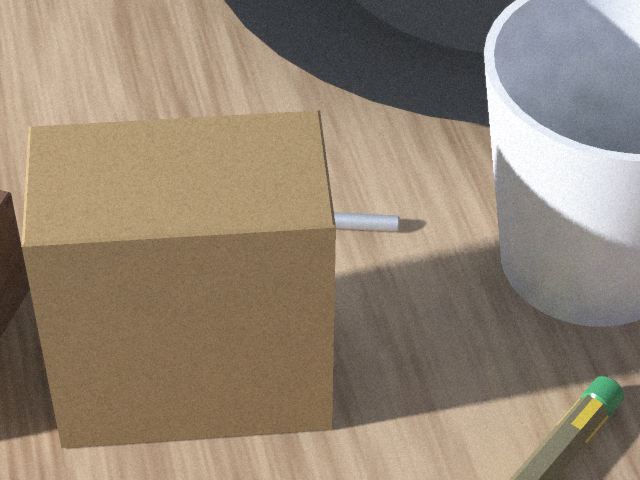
farther one between the box seen at (183, 276) and the surface at (432, 359) ... surface at (432, 359)
the surface at (206, 429) camera distance (centimetres) ... 46.9
depth margin the surface at (494, 8) over the surface at (639, 84) (centimetres) ... 10.3
